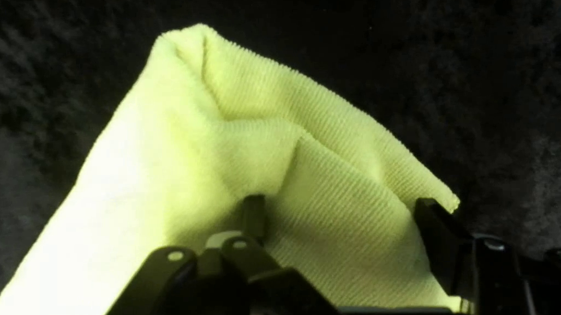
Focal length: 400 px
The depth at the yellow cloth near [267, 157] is 143 millimeters.
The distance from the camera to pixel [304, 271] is 146 millimeters.
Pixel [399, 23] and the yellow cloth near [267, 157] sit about 85 millimeters from each other.
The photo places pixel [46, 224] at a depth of 167 millimeters.
